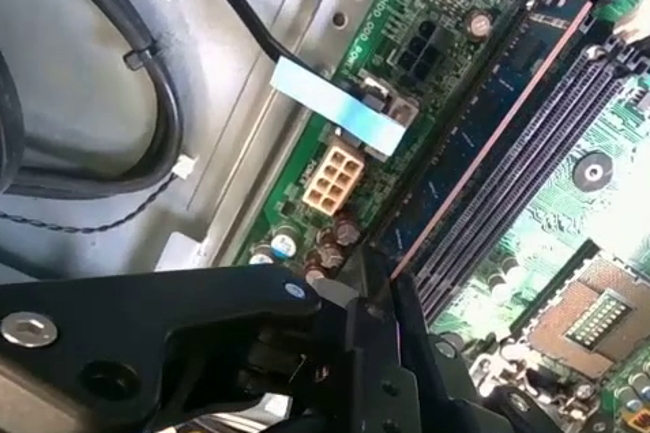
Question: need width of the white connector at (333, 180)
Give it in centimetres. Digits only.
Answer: 1.1

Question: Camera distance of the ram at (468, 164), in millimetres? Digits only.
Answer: 132

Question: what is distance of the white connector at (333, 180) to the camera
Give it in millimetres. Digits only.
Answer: 149

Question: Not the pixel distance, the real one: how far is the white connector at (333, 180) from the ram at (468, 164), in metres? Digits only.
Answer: 0.038

